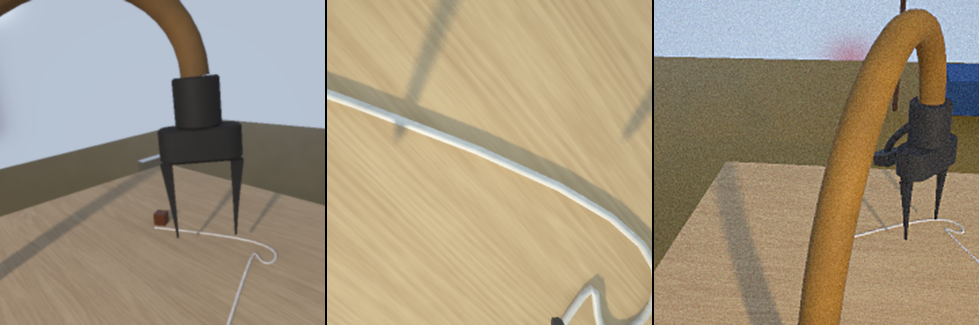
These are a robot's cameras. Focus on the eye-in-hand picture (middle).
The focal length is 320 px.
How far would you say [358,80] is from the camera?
11.8 cm

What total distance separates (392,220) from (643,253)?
111 mm

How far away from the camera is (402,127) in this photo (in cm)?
12.5

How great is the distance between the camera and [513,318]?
0.515 ft

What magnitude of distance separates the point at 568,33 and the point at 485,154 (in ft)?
0.177

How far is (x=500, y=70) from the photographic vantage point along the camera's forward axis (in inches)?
4.77

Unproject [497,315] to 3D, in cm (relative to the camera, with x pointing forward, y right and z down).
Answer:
(15.6, 0.3, 7.4)

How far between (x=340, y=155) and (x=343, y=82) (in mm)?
29

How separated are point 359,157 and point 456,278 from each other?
0.071 meters

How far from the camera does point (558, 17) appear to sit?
0.117m

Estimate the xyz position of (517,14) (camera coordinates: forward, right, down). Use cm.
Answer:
(11.6, 1.0, -5.3)

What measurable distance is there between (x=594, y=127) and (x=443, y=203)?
69 millimetres

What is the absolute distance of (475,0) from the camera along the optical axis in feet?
0.371

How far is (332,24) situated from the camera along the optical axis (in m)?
0.111

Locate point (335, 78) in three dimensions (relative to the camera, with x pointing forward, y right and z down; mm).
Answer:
(117, -59, -32)

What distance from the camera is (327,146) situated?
12.4 cm

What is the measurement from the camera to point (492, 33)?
117 mm
